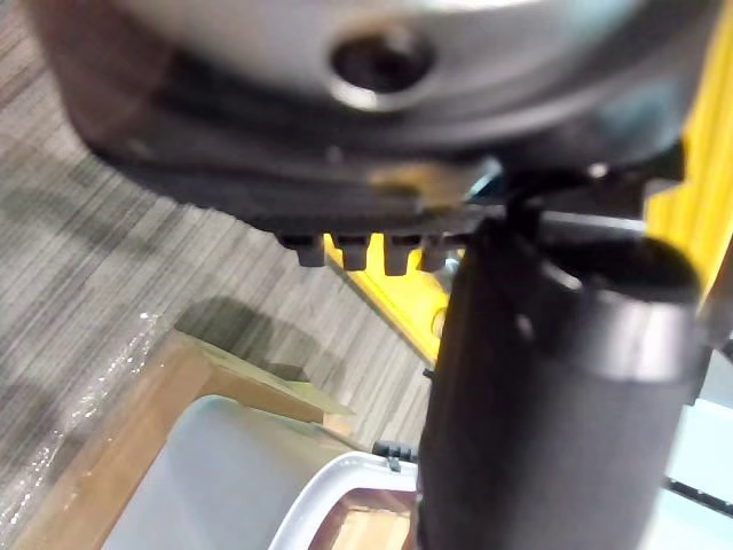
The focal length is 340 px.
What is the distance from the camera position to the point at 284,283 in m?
0.972

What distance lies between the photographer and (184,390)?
2.008 ft

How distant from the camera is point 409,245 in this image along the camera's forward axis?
0.355 ft

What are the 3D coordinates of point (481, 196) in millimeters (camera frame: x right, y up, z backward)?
(16, 16, -56)

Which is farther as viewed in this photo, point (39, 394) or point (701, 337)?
point (39, 394)

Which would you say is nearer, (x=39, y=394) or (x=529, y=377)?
(x=529, y=377)

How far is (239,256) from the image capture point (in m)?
0.849

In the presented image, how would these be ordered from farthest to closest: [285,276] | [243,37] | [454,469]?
[285,276], [454,469], [243,37]

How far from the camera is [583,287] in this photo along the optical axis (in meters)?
0.045

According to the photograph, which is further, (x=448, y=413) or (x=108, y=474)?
(x=108, y=474)

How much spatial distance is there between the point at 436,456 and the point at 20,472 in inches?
37.65

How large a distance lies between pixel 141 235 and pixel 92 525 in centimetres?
51.1

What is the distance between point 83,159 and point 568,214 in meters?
0.789

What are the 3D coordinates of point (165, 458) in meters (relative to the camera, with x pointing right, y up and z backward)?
(-0.331, -0.248, -0.531)

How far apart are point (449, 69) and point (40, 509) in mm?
1048

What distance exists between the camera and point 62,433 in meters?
0.679

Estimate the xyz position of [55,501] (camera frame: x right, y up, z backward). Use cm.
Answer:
(-64.2, -40.1, -66.9)

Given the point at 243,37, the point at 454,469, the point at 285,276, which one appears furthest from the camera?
the point at 285,276

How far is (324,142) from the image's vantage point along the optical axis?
1.83 inches

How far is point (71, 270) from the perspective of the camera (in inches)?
24.27

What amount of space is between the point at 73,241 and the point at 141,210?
0.397 ft

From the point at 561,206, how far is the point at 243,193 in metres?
0.049

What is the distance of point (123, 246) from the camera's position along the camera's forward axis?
664 mm
